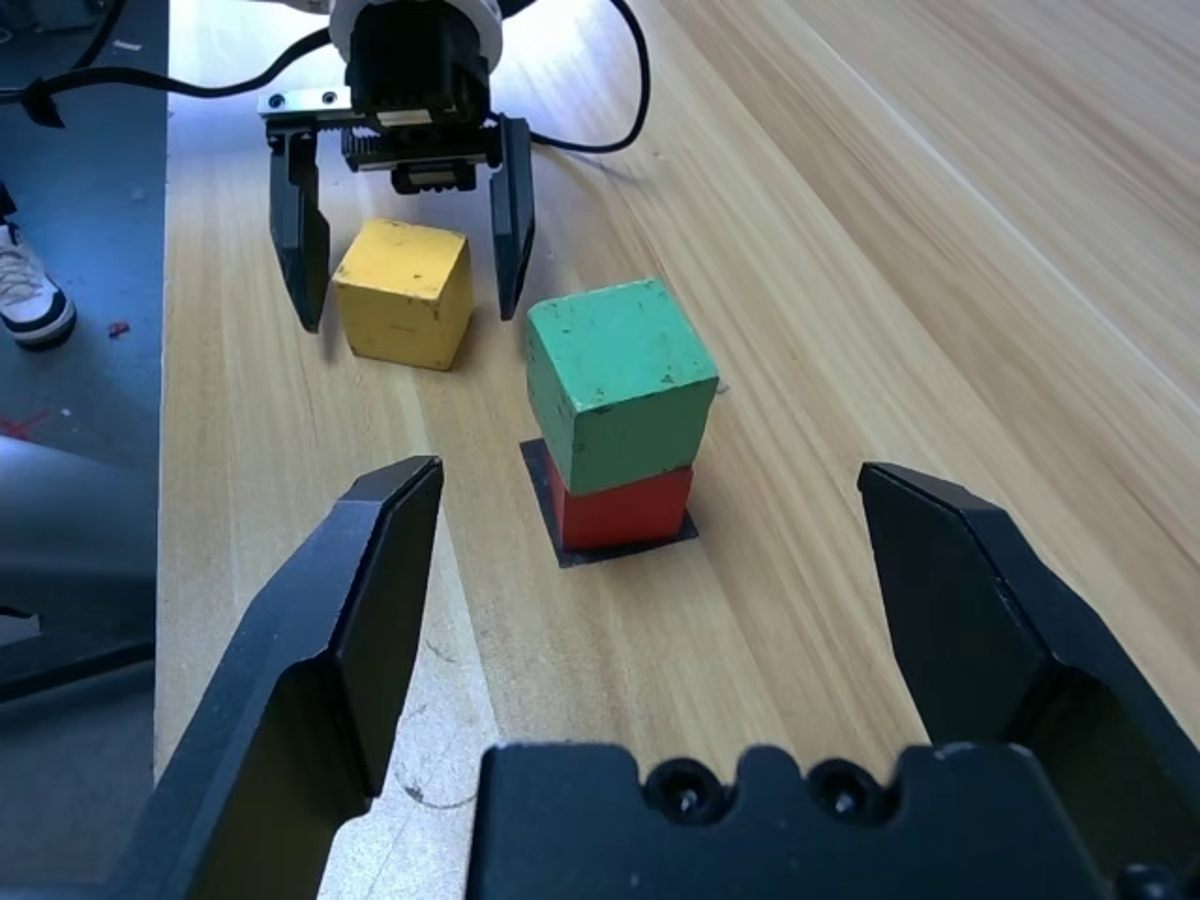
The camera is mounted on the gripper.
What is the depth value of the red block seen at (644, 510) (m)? 0.229 metres.
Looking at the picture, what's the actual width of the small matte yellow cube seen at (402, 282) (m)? 0.053 metres.
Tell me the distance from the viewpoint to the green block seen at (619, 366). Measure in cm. 19.2 centimetres.
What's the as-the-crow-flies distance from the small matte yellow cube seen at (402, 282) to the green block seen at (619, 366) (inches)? 4.0 inches.
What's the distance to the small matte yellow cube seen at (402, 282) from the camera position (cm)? 25.5 centimetres.
